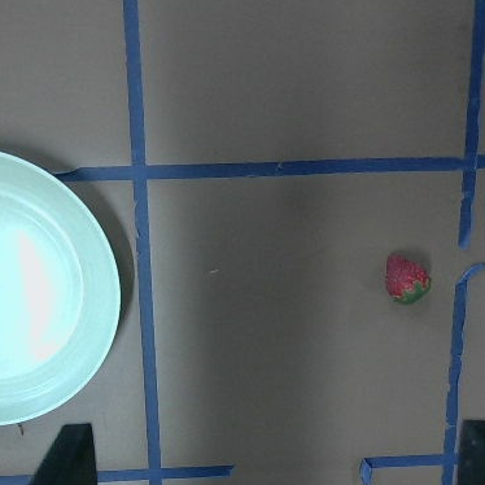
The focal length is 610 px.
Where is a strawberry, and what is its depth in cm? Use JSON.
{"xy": [407, 278], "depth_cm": 42.6}
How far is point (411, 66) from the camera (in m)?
0.420
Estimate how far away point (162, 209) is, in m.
0.435
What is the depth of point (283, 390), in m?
0.474
